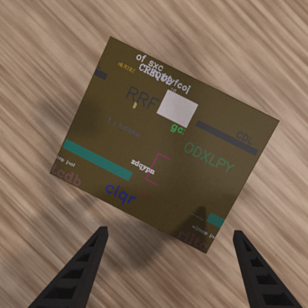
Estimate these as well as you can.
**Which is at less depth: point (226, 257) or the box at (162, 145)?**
The box at (162, 145) is closest.

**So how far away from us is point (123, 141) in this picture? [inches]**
Around 7 inches.

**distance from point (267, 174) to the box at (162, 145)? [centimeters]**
I get 10 centimeters.

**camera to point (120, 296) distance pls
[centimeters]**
23 centimeters, roughly.

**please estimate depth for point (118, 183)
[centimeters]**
I'd say 19 centimeters.

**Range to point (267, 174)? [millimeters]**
197 millimeters, roughly.

